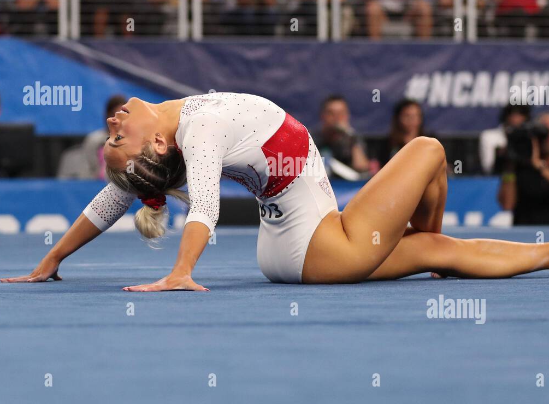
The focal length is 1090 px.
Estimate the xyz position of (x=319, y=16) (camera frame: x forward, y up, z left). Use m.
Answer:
(11.07, 1.88, -0.46)

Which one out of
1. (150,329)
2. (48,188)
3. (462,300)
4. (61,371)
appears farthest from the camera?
(48,188)

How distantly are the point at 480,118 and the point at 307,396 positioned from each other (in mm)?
9283

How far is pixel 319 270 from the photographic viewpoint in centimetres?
476

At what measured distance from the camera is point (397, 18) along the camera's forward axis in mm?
11594

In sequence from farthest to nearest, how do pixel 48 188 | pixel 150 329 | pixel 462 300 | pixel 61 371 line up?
1. pixel 48 188
2. pixel 462 300
3. pixel 150 329
4. pixel 61 371

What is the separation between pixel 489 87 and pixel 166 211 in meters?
7.30

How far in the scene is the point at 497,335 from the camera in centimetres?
322

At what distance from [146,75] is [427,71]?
288 centimetres

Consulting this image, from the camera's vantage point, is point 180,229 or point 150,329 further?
point 180,229

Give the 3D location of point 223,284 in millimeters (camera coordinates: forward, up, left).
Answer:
(4981, -374, 232)

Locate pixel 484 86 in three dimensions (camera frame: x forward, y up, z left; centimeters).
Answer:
(1133, 121, -220)

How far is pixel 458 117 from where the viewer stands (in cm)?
1134

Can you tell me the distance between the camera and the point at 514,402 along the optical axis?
2334mm

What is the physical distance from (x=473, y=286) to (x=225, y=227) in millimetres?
5902

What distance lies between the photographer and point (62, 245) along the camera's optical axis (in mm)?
4903

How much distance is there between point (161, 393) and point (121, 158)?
84.8 inches

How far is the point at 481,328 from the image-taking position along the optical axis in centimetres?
338

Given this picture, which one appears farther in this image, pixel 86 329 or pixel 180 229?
pixel 180 229

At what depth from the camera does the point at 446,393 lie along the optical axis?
2.41 meters

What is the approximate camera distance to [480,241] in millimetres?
5028

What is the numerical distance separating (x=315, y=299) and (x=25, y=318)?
1.12m

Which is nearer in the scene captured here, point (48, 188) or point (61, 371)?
point (61, 371)
